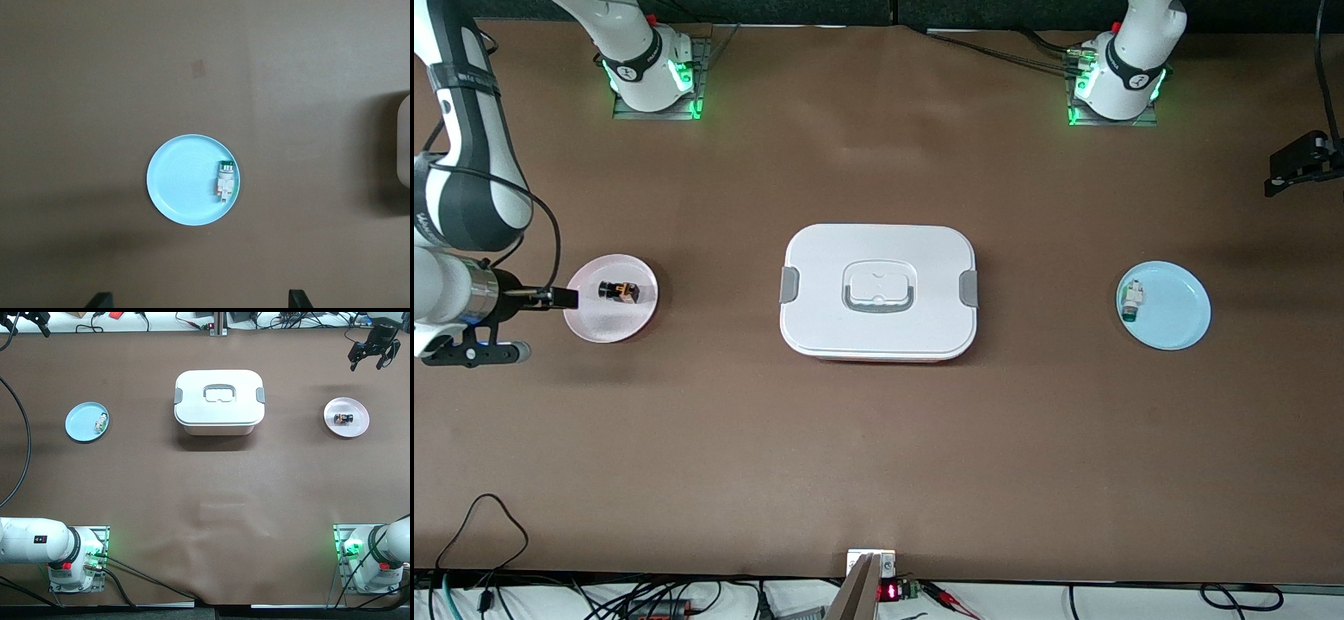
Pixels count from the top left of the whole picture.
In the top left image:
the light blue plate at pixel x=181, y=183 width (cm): 18.5
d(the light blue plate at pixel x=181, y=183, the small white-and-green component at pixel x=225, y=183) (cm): 9.3
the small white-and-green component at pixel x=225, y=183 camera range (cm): 57.0
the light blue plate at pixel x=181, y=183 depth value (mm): 598
